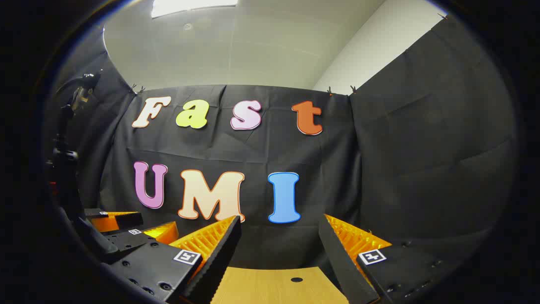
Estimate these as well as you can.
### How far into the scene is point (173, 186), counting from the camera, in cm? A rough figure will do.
Somewhere near 79 centimeters.

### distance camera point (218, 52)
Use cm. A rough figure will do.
Approximately 218 centimeters.

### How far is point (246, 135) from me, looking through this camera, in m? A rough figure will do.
Point (246, 135) sits about 0.97 meters away.

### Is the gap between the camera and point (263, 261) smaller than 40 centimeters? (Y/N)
N

